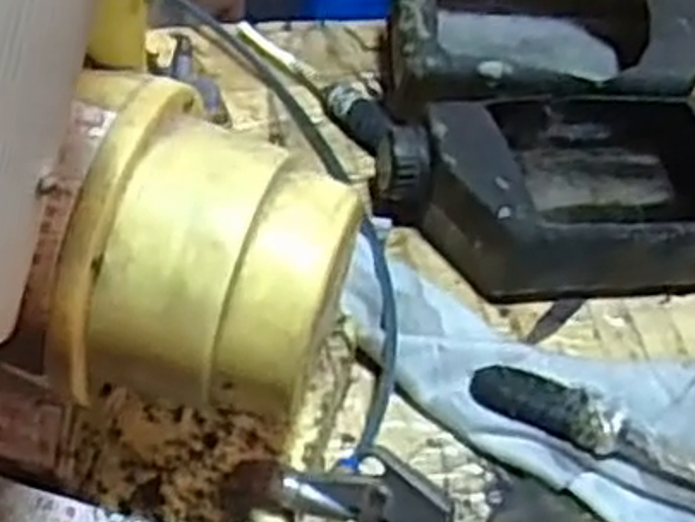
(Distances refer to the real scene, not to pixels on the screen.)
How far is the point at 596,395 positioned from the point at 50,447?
0.889 ft

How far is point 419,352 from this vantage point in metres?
0.58

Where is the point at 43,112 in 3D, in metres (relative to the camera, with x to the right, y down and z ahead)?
(-0.068, -0.033, 0.250)

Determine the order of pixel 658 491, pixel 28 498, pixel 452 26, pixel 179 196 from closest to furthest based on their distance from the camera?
1. pixel 179 196
2. pixel 28 498
3. pixel 658 491
4. pixel 452 26

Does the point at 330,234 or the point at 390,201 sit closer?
the point at 330,234

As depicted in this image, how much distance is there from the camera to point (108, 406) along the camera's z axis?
0.49 meters

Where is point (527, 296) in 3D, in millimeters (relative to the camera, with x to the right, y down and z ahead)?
(101, 20, 630)

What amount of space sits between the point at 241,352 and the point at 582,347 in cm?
29.5

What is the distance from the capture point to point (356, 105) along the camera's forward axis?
0.70 metres

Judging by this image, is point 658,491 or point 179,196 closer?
point 179,196

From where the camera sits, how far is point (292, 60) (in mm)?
728

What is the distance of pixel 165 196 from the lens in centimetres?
37.3

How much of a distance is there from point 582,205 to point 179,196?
0.36 m

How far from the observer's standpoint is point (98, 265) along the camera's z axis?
1.212ft

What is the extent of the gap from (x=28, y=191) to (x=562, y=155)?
1.637ft

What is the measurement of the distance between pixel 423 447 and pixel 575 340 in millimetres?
117

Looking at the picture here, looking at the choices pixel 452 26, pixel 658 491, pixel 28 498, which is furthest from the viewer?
pixel 452 26

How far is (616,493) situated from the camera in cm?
55.8

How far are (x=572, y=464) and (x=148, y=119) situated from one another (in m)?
0.29

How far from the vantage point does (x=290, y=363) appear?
378 mm

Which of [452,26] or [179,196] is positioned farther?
[452,26]

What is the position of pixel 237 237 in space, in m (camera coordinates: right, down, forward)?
(-0.037, -0.008, 0.372)

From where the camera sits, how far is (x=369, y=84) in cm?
73.5
